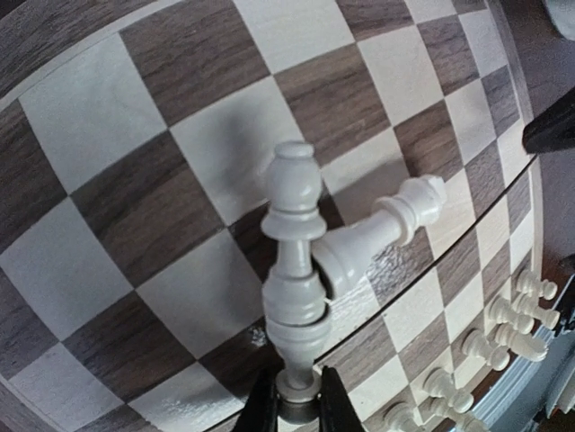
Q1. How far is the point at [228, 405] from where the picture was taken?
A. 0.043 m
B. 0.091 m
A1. B

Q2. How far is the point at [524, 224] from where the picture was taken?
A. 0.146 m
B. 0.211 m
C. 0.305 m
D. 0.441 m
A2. A

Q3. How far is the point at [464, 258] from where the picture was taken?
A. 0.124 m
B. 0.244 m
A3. A

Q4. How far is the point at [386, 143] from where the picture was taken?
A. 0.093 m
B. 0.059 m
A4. A

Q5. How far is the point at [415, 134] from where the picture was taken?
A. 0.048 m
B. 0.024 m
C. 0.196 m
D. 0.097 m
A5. D

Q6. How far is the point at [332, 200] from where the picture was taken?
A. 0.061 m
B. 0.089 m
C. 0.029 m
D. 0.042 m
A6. B

